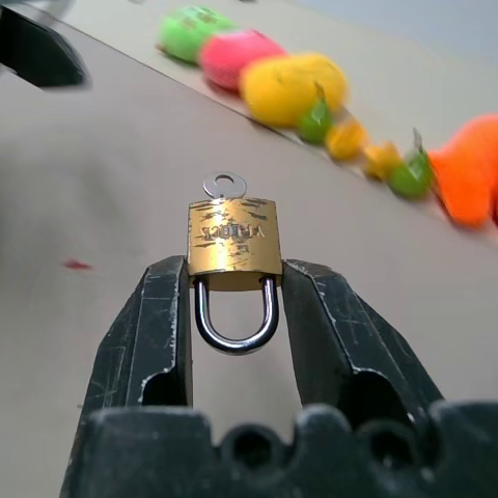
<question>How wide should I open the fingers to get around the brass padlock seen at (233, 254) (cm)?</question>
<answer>2.3cm.</answer>
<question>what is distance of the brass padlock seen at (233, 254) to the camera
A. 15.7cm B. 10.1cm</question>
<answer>B</answer>
